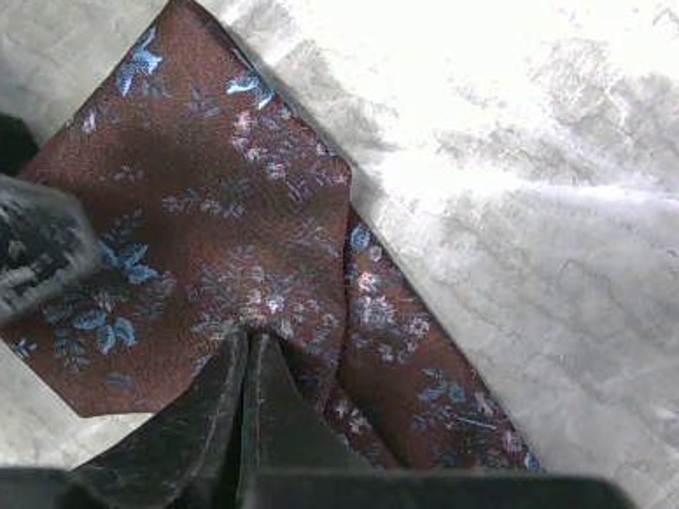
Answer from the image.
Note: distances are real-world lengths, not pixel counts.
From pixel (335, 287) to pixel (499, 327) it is 35 mm.
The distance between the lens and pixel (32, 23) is 154 mm.
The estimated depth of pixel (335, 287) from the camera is 142 mm.
